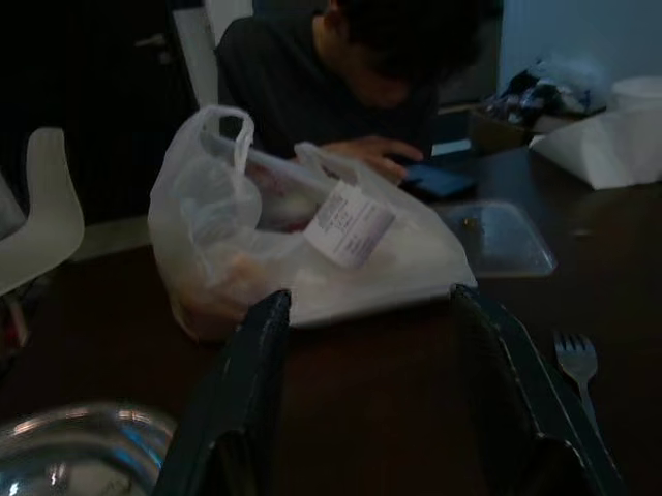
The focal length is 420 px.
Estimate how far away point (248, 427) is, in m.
0.066
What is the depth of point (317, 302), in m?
0.331
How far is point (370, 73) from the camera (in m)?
0.581
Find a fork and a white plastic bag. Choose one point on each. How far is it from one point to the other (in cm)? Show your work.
Fork: at (575, 350), depth: about 29.8 cm
White plastic bag: at (219, 262), depth: about 32.3 cm
Offset across the image: about 26.6 cm
Depth offset = 32.3 - 29.8 = 2.5 cm
Total distance = sqrt(offset across the image^2 + depth offset^2) = sqrt(26.6^2 + 2.5^2) = 26.7 cm
